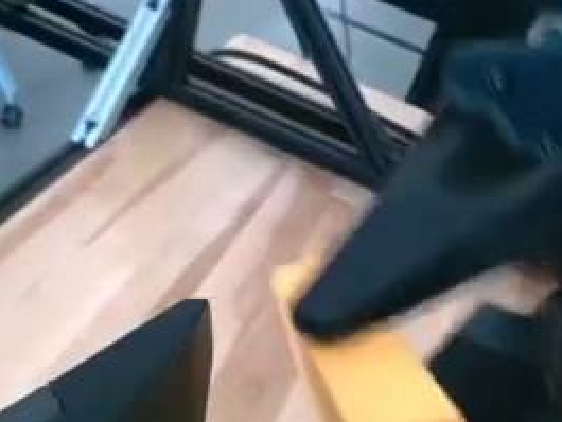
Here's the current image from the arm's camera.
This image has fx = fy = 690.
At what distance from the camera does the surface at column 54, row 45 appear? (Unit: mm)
672
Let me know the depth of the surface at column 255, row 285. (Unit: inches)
19.8
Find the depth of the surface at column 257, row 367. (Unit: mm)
448
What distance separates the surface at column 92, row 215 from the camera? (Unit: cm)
51.8
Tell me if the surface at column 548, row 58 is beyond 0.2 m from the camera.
no
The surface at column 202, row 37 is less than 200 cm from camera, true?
yes
